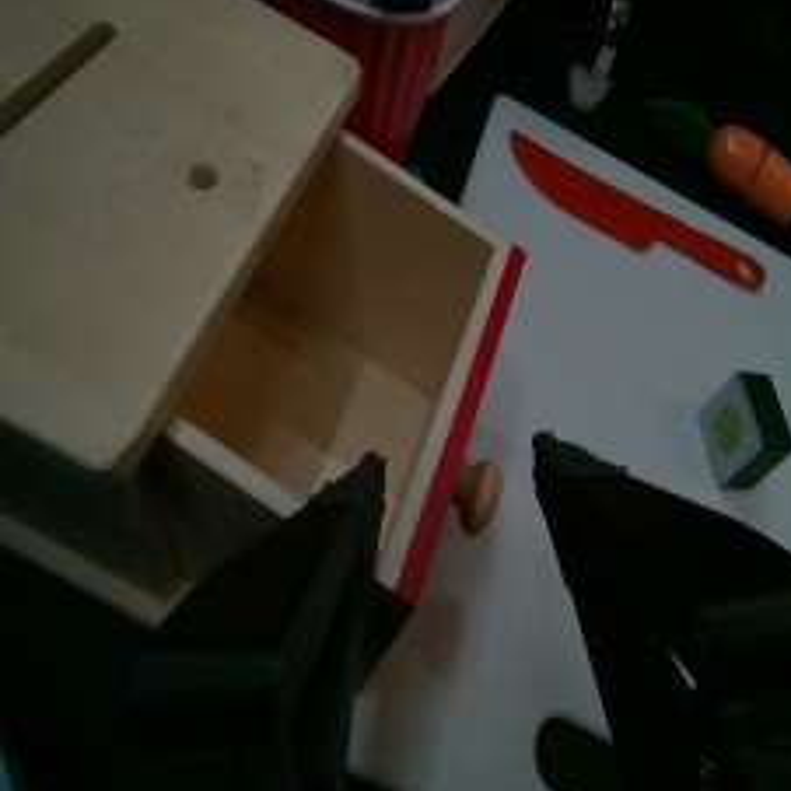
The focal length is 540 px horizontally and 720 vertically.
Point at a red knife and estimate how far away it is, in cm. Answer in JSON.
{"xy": [568, 187], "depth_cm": 35.3}
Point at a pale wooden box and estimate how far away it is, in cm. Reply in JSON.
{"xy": [215, 299], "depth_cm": 13.4}
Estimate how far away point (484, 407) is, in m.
0.26
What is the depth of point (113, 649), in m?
0.18
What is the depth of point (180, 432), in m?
0.13
